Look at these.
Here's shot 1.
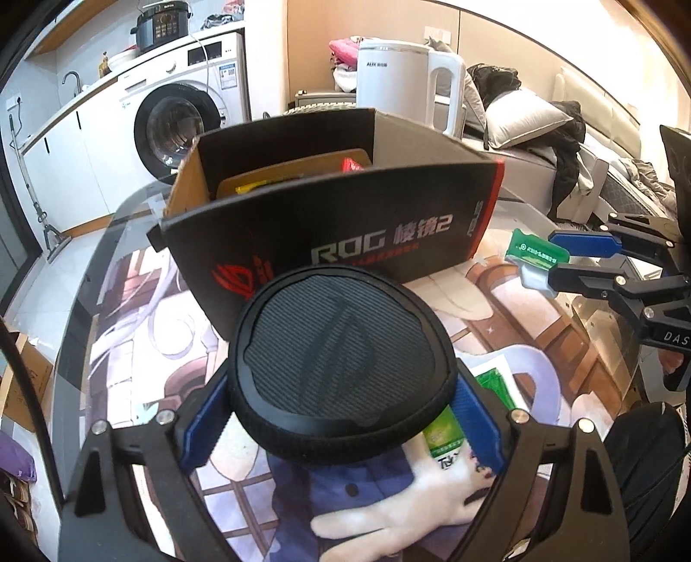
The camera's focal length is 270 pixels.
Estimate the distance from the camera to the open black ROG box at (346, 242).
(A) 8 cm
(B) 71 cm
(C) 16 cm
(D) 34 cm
(C)
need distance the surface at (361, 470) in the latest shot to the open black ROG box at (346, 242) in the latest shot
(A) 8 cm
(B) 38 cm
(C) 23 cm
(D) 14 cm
(D)
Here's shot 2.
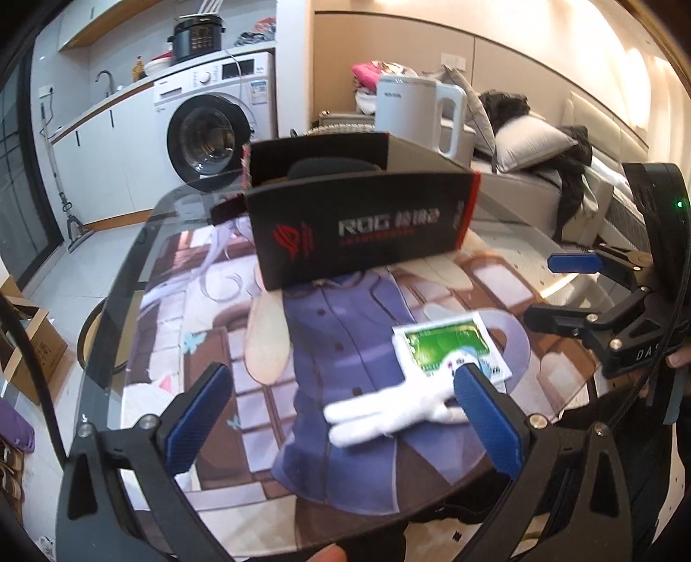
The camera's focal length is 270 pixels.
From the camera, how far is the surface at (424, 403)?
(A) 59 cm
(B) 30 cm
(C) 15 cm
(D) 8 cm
(C)
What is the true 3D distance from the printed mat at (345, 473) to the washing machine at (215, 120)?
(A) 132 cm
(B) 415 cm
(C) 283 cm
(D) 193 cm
(A)
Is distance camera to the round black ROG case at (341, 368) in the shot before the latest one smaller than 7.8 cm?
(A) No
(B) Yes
(A)
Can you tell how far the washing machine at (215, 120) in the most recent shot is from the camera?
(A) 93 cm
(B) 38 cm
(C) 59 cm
(A)
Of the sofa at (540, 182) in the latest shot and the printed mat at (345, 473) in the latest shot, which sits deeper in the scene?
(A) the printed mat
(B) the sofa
(B)
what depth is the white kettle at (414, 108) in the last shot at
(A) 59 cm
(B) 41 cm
(B)
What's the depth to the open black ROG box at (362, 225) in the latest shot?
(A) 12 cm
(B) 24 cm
(B)
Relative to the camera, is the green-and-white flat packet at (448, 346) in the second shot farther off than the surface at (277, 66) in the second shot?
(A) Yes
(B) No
(B)
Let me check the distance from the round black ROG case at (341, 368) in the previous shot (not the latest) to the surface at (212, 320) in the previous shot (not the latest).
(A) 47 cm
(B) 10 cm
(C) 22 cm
(B)
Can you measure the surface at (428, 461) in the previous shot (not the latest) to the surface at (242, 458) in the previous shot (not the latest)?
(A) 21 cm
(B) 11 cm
(B)
